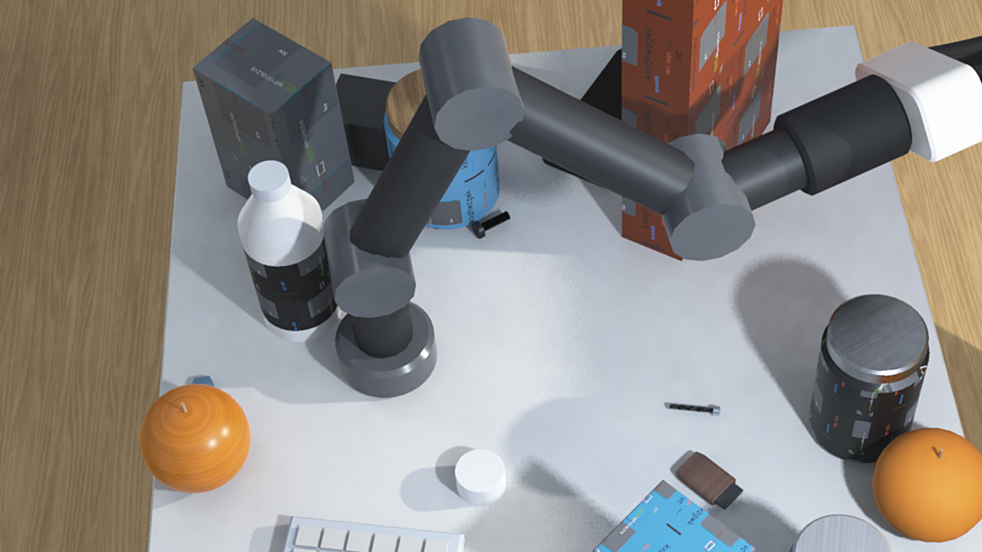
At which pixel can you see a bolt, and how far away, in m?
(489, 224), 1.398 m

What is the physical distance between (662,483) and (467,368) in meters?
0.264

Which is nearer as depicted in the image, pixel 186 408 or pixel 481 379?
pixel 186 408

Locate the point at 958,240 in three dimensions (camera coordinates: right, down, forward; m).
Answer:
(0.620, -0.047, 2.217)

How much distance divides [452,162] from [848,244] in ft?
1.336

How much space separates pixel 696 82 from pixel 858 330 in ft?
0.702

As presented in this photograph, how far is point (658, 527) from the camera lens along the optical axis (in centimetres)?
108.6

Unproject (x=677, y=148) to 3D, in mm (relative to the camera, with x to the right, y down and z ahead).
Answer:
(127, -88, 1146)

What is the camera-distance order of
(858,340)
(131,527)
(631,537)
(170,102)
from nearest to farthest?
(631,537)
(858,340)
(131,527)
(170,102)

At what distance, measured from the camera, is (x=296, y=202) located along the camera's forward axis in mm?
1253

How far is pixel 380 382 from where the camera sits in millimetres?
1292

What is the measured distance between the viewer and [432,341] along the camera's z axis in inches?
51.33

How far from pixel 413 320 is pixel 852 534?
39.7cm

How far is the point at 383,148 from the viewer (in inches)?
56.22

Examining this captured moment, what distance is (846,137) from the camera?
3.708 feet

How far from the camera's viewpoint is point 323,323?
1.344 meters

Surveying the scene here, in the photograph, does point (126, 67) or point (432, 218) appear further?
point (126, 67)

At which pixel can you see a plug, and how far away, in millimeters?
(709, 481), 1239 millimeters

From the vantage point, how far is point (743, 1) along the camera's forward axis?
1.247 m
